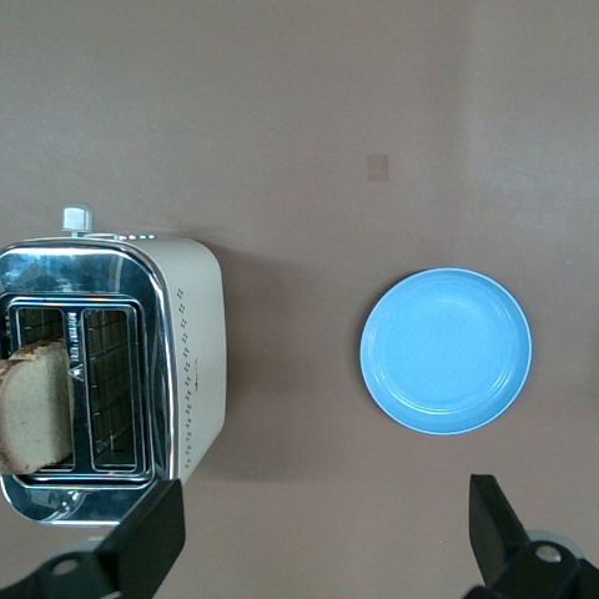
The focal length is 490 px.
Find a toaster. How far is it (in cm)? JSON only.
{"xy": [134, 302], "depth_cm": 38.4}
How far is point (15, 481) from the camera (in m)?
0.404
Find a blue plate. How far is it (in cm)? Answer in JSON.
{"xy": [447, 337], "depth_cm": 57.2}
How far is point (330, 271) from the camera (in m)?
0.565
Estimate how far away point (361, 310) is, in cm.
57.3
